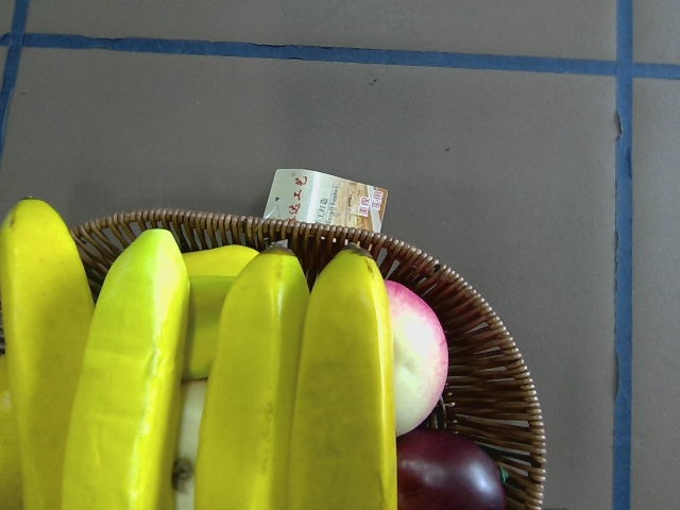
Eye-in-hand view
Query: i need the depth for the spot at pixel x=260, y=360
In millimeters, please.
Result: About 191 millimeters
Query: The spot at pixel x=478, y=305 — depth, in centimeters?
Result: About 25.5 centimeters
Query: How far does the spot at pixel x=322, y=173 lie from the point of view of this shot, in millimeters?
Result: About 304 millimeters
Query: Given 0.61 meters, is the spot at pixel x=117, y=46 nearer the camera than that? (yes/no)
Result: Yes
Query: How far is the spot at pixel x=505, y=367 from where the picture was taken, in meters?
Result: About 0.255 meters
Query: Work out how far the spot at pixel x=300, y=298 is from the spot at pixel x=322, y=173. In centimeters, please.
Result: About 11.9 centimeters
